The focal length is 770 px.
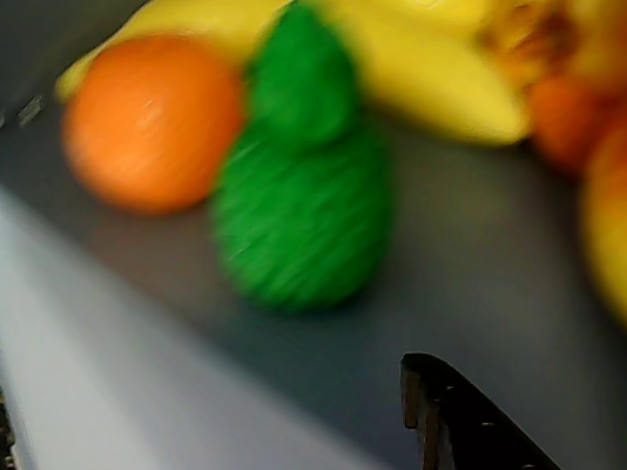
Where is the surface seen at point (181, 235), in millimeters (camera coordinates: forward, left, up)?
(228, 39, 0)

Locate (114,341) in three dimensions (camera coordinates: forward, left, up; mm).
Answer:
(216, 56, -30)

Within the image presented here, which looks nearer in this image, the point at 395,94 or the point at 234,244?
the point at 234,244

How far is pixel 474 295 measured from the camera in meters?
0.21

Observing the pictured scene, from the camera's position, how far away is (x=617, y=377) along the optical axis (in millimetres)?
190

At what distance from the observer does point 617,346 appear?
0.20 meters

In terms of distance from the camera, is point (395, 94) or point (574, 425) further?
point (395, 94)

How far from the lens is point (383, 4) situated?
273 millimetres

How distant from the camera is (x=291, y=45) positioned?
15.7cm

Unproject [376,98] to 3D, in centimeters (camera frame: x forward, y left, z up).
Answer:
(26.3, -2.1, 4.7)

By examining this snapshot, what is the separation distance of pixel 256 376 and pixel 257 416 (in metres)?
0.01

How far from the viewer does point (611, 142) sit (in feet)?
0.64

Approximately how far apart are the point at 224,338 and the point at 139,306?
0.03 meters

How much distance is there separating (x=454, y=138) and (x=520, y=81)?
0.03 metres

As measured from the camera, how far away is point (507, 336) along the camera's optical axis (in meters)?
0.20

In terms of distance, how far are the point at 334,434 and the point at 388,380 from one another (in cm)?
2.0

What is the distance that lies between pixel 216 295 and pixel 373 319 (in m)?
0.04

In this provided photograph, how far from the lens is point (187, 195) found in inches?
8.69

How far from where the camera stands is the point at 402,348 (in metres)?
0.20

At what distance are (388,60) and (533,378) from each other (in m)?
0.12
